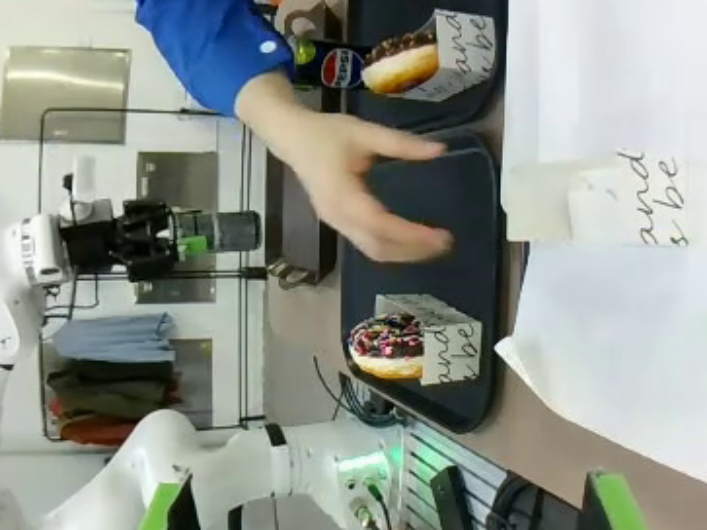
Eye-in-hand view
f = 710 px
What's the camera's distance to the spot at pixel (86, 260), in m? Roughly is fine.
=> 0.81 m
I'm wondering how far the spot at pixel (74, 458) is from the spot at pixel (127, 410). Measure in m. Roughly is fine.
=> 0.49 m
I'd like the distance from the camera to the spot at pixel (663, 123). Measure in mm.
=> 369 mm
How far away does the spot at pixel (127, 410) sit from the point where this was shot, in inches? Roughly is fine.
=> 169 in
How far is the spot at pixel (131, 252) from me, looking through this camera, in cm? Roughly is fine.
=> 83 cm
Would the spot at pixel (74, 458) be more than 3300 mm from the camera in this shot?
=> Yep
